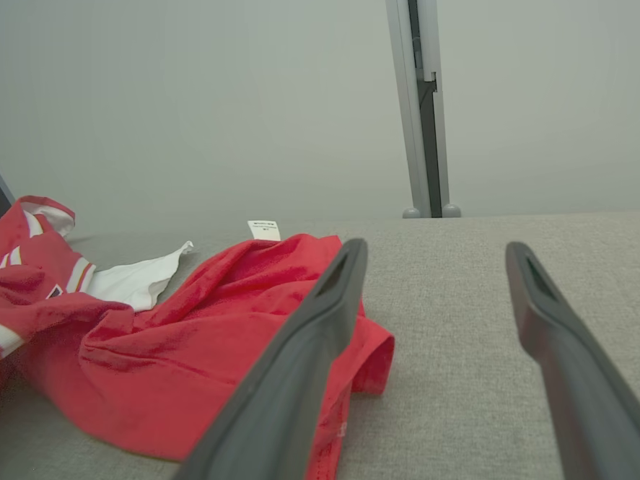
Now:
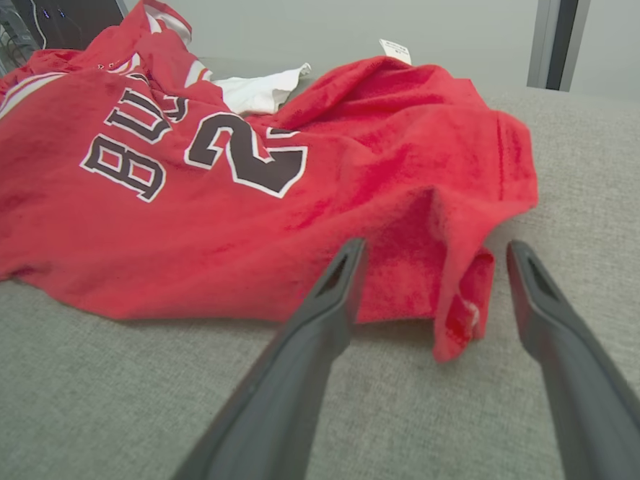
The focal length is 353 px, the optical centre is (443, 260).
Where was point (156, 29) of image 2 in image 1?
[36, 229]
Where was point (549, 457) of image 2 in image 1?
out of view
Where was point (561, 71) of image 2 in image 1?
[436, 190]
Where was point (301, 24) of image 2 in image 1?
[194, 182]
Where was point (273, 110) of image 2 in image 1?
[152, 305]
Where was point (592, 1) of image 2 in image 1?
[444, 136]
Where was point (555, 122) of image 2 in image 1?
[410, 266]
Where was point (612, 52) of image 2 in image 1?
[472, 170]
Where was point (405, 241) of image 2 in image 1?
hidden
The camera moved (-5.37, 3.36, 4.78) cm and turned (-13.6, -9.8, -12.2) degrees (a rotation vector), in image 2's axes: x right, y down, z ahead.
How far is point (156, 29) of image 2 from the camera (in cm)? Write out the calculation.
In image 1: (36, 229)
Lens distortion: too large to triangulate
Estimated depth ≈ 40.6 cm
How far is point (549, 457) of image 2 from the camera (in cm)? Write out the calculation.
In image 1: out of view, so can't triangulate
Estimated depth ≈ 11.0 cm
